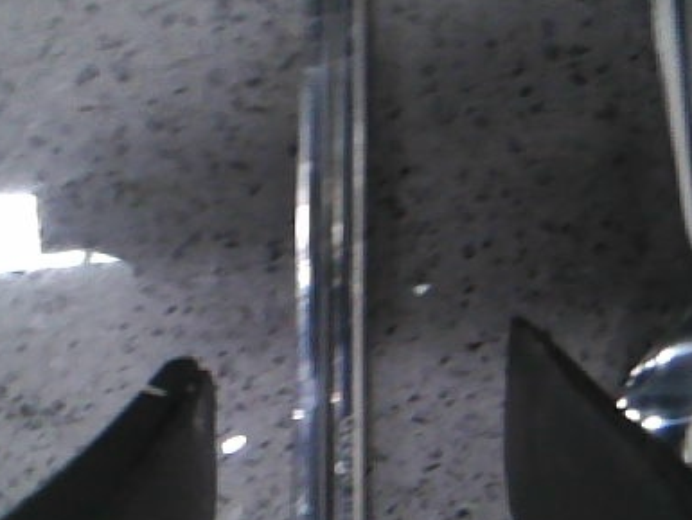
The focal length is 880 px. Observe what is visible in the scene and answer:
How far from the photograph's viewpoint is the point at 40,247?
6.36 inches

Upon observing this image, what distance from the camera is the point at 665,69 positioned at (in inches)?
6.35

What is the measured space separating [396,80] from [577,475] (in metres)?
0.088

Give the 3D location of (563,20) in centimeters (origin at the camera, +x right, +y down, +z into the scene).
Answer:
(4.0, -4.3, 15.8)

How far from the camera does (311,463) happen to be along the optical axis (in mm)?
177

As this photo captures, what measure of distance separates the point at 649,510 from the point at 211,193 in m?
0.102

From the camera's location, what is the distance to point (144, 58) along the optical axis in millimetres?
154

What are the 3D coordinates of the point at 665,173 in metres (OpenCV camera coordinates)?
(0.061, -0.016, 0.167)

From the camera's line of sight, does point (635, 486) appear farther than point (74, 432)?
No

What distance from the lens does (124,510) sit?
8.1 centimetres

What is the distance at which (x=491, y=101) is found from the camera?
161 millimetres

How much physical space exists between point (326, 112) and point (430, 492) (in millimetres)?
79

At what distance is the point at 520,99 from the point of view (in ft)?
0.529

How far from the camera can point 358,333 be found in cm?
17.0

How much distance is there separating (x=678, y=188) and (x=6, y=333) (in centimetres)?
12.8

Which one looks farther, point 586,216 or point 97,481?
point 586,216

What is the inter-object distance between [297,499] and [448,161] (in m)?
0.073

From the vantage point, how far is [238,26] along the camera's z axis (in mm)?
153

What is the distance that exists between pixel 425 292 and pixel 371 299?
10 mm

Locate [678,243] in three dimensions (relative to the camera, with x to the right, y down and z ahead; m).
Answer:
(0.064, -0.003, 0.172)
